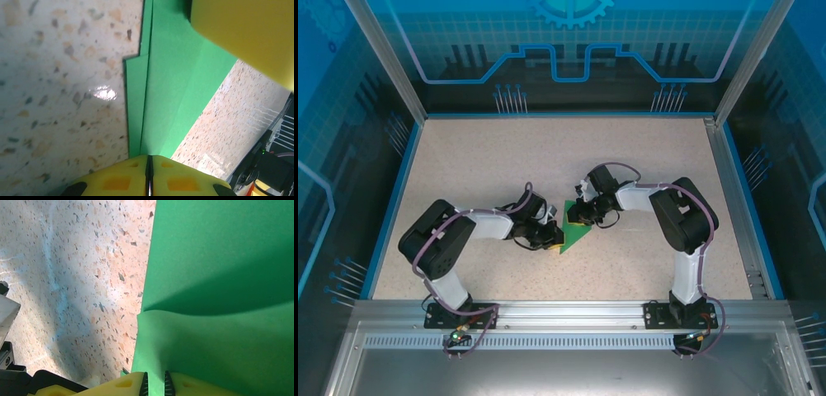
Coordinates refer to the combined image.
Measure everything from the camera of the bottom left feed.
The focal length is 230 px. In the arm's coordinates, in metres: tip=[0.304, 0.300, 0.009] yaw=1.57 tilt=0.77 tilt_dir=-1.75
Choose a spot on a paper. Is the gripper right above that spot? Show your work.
Paper: at (242, 240)
Going straight down, the gripper lands at: (163, 379)
Error right in the image: about 0.028 m
Error up in the image: about 0.057 m
Image right, in the arm's axes = (cos(yaw), sin(yaw)) = (cos(1.57), sin(1.57)) = (0.001, 1.000)
Image up, in the arm's axes = (-sin(yaw), cos(yaw)) = (-1.000, 0.001)
Move = error right * image right + error up * image up = 0.028 * (0.001, 1.000) + 0.057 * (-1.000, 0.001) = (-0.057, 0.028) m
New position = tip + move = (0.304, 0.300) + (-0.057, 0.028) = (0.247, 0.328) m
Length of the move = sqrt((-0.057)^2 + 0.028^2) = 0.064 m
Lined up (within 0.02 m)? 0.064 >= 0.02, so no
